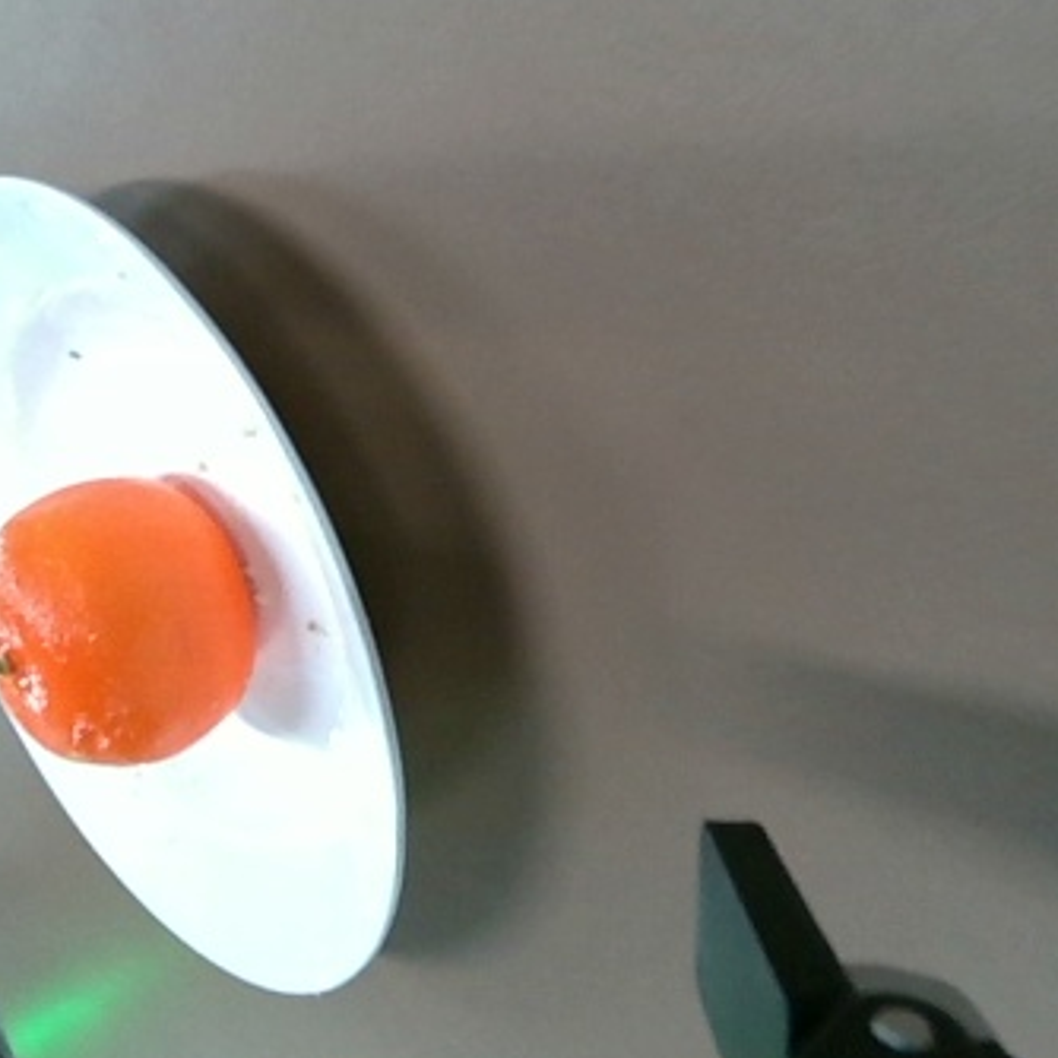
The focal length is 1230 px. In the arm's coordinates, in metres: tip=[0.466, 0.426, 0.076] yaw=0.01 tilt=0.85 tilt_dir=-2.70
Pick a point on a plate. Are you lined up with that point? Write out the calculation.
Plate: at (216, 872)
Spot straight below the gripper: (687, 607)
Gap right in the image ≈ -0.129 m
Gap up in the image ≈ -0.143 m
Image right, in the arm's axes = (cos(yaw), sin(yaw)) = (cos(0.01), sin(0.01)) = (1.000, 0.010)
Image up, in the arm's axes = (-sin(yaw), cos(yaw)) = (-0.010, 1.000)
Move = gap right × image right + gap up × image up = -0.129 × (1.000, 0.010) + (-0.143) × (-0.010, 1.000) = (-0.128, -0.144) m
Target = tip + move = (0.466, 0.426) + (-0.128, -0.144) = (0.338, 0.282) m
Length of the move = √((-0.128)² + (-0.144)²) = 0.193 m
Lined up (within 0.02 m)? 0.193 ≥ 0.02, so no
